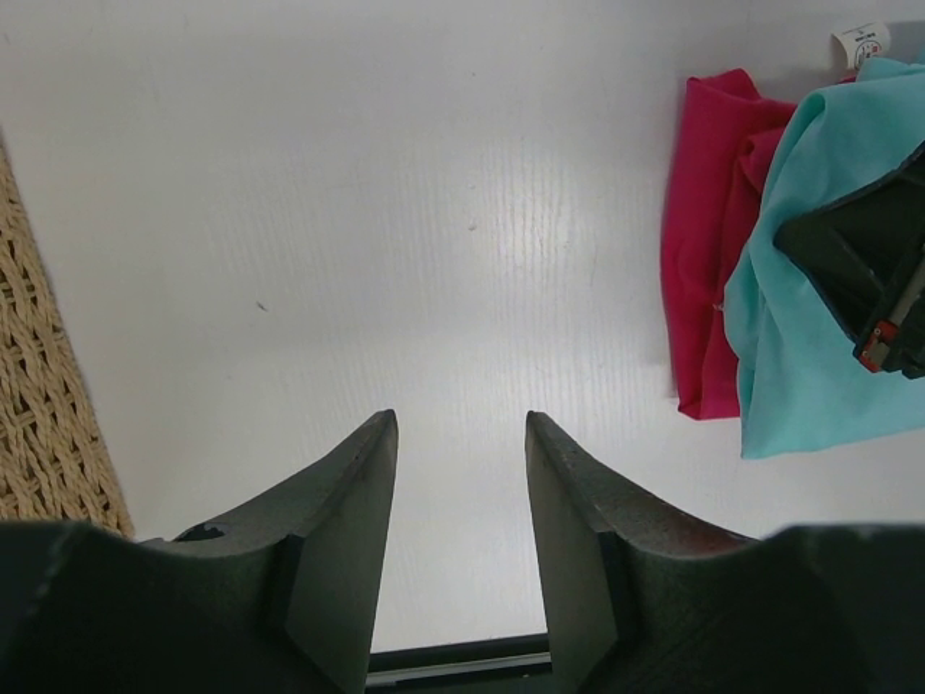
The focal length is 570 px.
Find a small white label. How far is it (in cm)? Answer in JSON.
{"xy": [865, 42], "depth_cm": 31.2}
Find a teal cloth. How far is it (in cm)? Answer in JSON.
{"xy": [807, 398], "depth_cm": 27.6}
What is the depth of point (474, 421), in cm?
37.0
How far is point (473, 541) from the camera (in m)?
0.398
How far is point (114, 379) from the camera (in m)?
0.350
